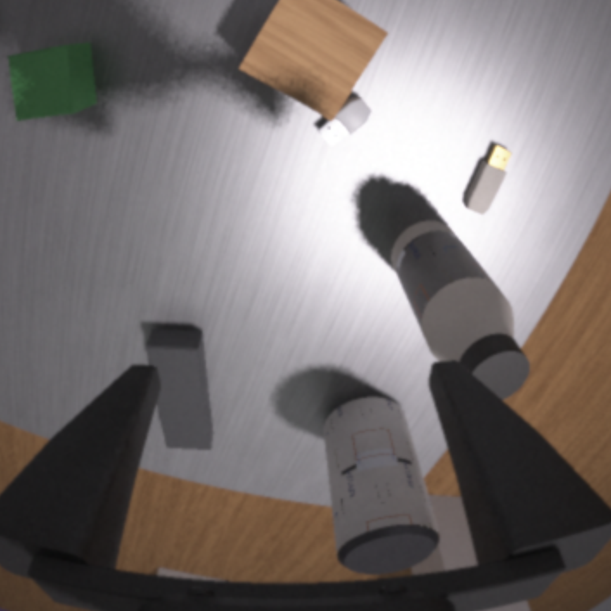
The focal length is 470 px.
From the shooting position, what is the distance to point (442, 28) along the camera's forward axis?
0.22 m

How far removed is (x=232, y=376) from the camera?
33.8 cm

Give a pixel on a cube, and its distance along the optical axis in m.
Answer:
(314, 49), 0.179 m

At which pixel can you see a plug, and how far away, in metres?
(347, 120), 0.233 metres

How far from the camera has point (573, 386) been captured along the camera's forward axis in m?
1.58

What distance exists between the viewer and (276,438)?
1.239ft

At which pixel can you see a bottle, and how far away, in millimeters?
[459, 307], 208 millimeters

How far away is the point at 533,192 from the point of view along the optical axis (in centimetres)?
27.3

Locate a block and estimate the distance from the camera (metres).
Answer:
[52, 82], 0.188 metres

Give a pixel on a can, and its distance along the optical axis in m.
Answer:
[376,488], 0.280 m

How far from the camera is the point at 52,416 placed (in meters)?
0.36

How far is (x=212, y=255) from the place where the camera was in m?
0.28

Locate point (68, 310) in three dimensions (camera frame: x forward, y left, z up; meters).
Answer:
(0.301, 0.165, -0.008)

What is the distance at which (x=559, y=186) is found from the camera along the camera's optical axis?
271 mm

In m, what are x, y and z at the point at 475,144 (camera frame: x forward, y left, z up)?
(0.254, -0.101, 0.093)
